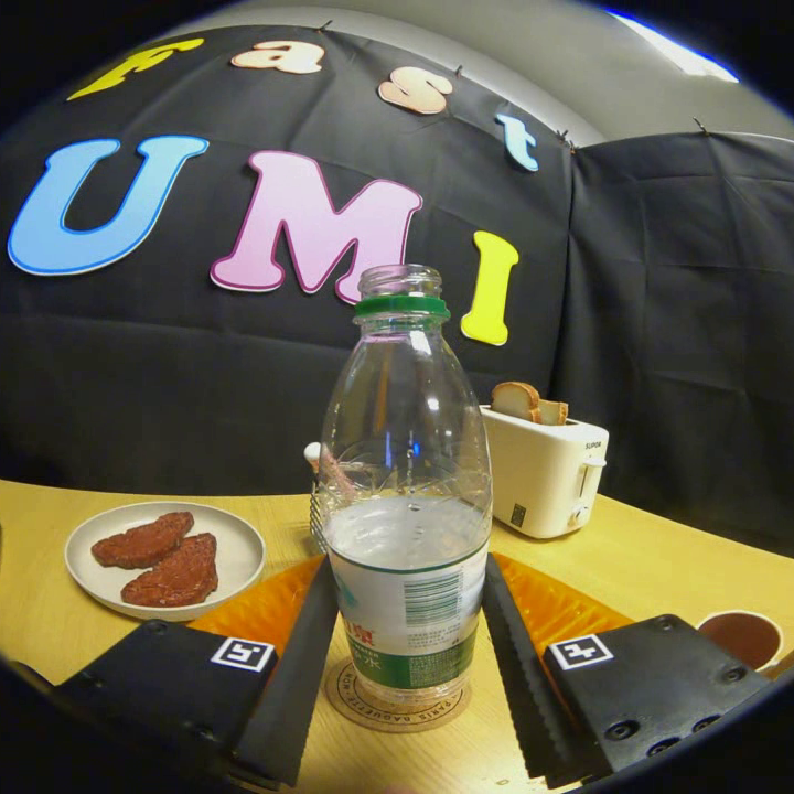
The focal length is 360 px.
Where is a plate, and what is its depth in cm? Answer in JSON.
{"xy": [237, 571], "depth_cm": 25.8}
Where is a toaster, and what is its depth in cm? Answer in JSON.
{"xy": [546, 455], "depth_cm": 39.6}
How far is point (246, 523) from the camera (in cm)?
31.3
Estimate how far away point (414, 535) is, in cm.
10.0
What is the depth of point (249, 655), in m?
0.061
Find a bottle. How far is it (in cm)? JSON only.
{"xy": [404, 455], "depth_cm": 10.1}
